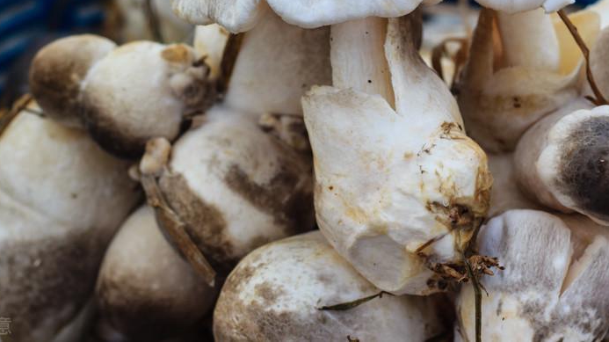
breadth of the mushroom stem at (277, 67):
0.026 m
